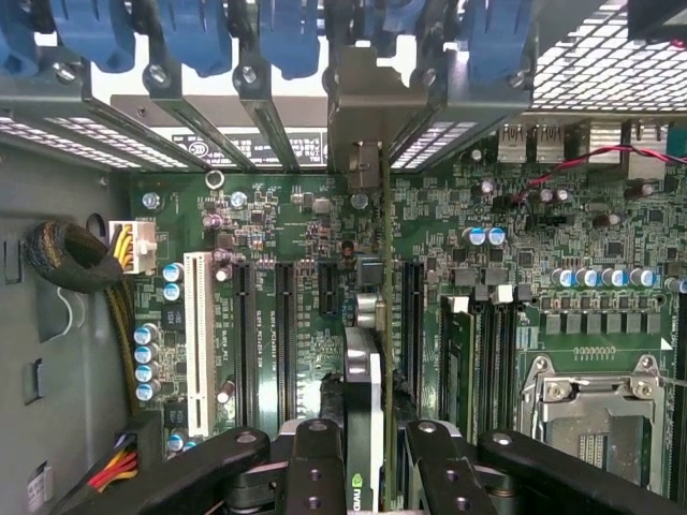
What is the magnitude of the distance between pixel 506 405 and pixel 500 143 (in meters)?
0.129

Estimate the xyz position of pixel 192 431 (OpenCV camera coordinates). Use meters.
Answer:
(-0.070, 0.079, 0.197)

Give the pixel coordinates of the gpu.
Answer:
(363, 387)

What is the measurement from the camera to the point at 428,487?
7.8cm

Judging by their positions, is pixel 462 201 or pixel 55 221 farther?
pixel 462 201

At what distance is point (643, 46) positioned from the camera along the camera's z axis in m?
0.111

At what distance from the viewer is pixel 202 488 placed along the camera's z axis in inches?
3.34

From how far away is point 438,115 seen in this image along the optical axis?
10.5 centimetres

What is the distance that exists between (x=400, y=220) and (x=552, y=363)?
0.106 meters

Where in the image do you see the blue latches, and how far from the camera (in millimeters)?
[192, 31], 81 millimeters

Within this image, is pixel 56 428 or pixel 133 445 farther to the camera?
pixel 133 445

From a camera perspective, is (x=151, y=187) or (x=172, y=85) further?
(x=151, y=187)

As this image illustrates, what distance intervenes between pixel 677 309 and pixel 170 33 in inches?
10.04

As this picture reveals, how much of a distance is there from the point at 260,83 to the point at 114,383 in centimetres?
16.7

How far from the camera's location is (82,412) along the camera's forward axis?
0.175 meters

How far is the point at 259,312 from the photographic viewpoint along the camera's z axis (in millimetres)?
208

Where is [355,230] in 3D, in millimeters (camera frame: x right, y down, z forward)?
(6, -16, 207)

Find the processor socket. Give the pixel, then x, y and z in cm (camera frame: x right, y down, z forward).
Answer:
[596, 413], at (13.0, 7.8, 21.4)

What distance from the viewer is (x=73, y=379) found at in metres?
0.170

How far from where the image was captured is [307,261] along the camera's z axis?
0.680 feet
